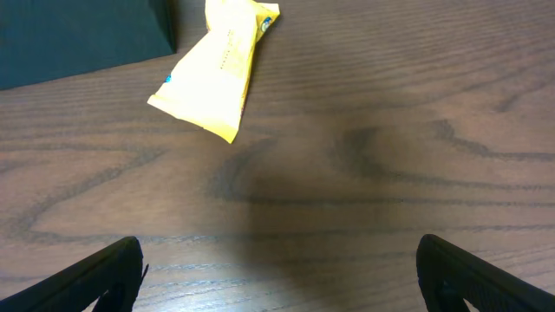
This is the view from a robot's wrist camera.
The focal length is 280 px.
[INFO] distance from camera to pixel x=48, y=126 (m): 0.216
[INFO] distance camera to pixel x=328, y=100 (m): 0.223
[INFO] pixel x=442, y=220 depth (m): 0.194
[INFO] Distance (pixel x=442, y=220, pixel x=328, y=100) (m): 0.119
[INFO] pixel x=170, y=170 depth (from camera) (m): 0.205
[INFO] viewer distance to pixel x=61, y=119 (m): 0.218
[INFO] pixel x=42, y=74 ↔ pixel x=48, y=126 distance (m): 0.043
[INFO] pixel x=175, y=190 distance from viewpoint (m): 0.201
